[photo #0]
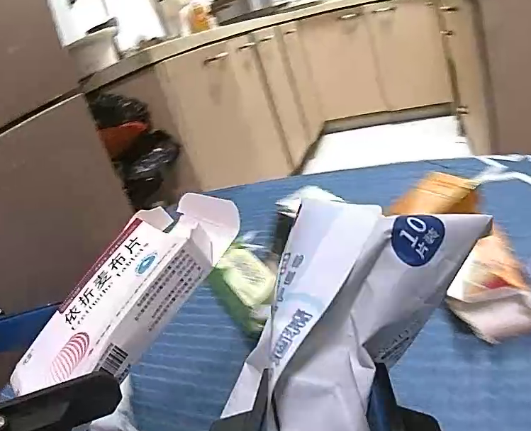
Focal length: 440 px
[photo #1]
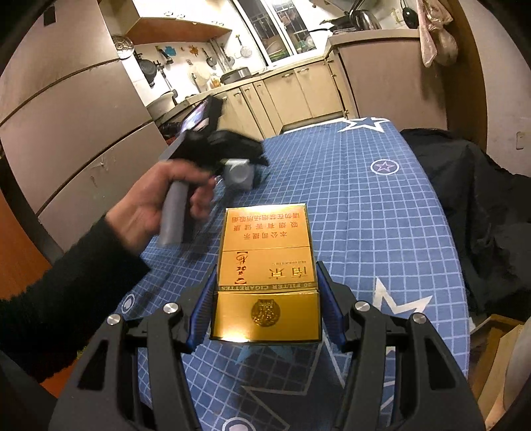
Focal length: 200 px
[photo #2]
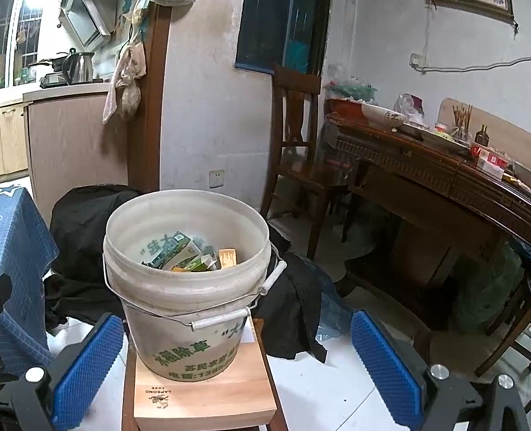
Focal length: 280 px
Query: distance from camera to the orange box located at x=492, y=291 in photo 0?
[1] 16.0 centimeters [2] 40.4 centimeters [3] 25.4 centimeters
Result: [3]
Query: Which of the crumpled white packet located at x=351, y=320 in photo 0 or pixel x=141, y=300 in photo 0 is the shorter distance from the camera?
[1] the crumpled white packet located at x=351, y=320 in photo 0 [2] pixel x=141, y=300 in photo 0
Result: [1]
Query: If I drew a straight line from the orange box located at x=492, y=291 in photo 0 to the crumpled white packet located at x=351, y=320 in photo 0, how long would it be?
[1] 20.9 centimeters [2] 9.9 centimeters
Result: [1]
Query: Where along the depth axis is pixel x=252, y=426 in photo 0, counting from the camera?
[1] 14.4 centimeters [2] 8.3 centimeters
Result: [2]
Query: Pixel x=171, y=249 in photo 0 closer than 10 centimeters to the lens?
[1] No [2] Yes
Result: [1]
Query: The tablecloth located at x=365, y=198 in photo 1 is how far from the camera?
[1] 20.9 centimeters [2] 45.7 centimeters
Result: [1]
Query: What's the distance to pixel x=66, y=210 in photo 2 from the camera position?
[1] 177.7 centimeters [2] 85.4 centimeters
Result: [2]
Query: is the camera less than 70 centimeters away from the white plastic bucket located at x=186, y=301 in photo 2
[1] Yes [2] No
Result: [1]
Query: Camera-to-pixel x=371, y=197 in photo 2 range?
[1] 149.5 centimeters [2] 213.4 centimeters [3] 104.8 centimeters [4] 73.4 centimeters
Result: [4]
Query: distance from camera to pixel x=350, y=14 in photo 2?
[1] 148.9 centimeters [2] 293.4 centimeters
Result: [1]
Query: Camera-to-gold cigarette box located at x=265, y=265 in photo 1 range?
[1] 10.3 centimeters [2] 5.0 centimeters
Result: [1]
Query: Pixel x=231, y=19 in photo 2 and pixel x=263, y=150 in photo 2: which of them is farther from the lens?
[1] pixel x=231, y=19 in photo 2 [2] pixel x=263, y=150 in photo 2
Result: [2]
